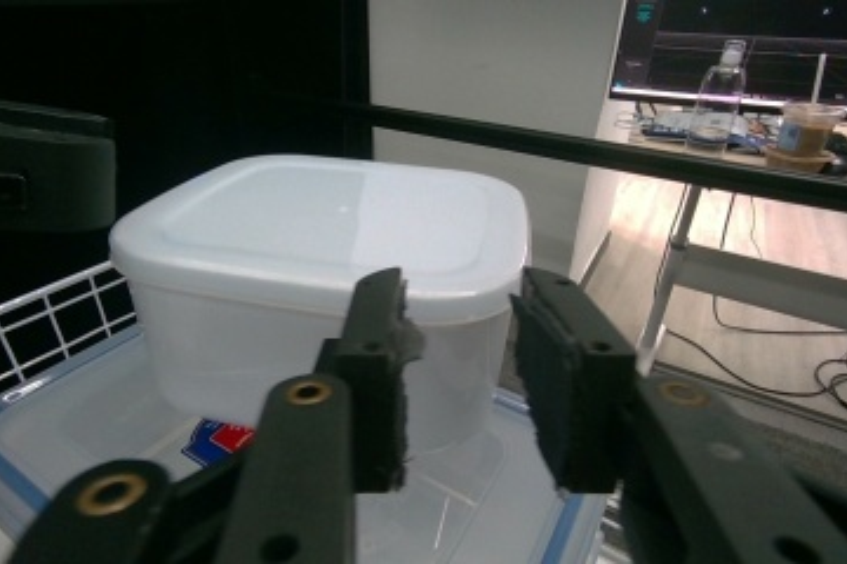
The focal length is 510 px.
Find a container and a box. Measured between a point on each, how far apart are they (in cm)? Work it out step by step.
Container: pixel (812, 121), depth ~ 92.0 cm
Box: pixel (243, 252), depth ~ 14.4 cm
Offset in the image plane ~ 81.6 cm
Depth offset = 92.0 - 14.4 = 77.6 cm
Straight-line distance = sqrt(offset in the image plane**2 + depth offset**2) = sqrt(81.6**2 + 77.6**2) = 112.6 cm
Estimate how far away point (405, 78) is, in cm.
162.4
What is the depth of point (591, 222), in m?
1.76
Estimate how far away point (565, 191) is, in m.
1.51
